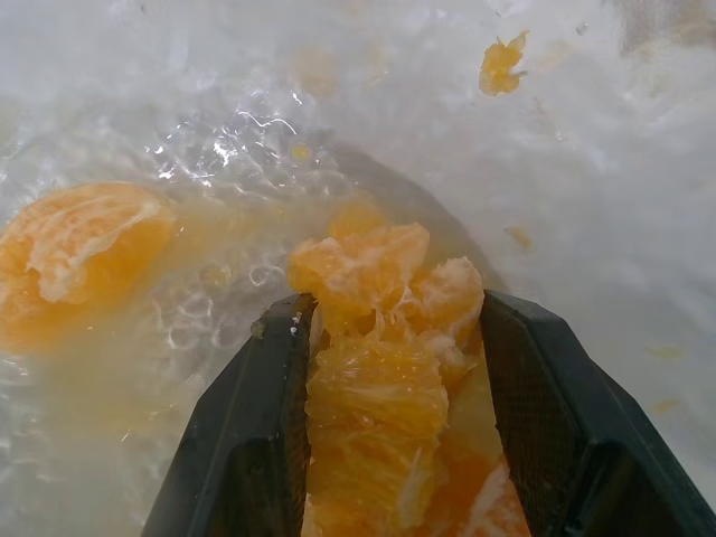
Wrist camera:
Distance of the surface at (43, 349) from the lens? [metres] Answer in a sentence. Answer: The distance between the lens and the surface at (43, 349) is 0.105 metres.
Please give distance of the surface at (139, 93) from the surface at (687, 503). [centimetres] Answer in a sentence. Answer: The real-world distance between the surface at (139, 93) and the surface at (687, 503) is approximately 14.6 centimetres.
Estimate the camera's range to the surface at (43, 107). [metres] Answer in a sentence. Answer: From the lens, the surface at (43, 107) is about 0.122 metres away.
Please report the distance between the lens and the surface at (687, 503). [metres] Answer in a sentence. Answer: The depth of the surface at (687, 503) is 0.054 metres.
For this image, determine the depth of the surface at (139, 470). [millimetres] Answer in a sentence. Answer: In camera coordinates, the surface at (139, 470) has a depth of 102 millimetres.
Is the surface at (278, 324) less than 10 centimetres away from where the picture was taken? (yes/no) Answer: Yes
